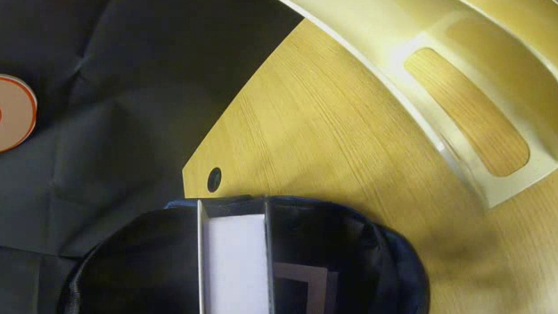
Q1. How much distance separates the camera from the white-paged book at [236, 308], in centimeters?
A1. Depth: 10.3 cm.

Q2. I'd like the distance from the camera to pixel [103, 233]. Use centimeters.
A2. Approximately 64.3 cm.

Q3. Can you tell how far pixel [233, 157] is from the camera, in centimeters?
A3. Close to 54.9 cm.

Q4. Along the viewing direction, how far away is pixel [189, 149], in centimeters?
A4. Roughly 68.8 cm from the viewpoint.

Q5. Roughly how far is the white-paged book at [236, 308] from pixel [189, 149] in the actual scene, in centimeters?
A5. Close to 62.7 cm.

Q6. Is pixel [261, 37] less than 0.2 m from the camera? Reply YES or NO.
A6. NO

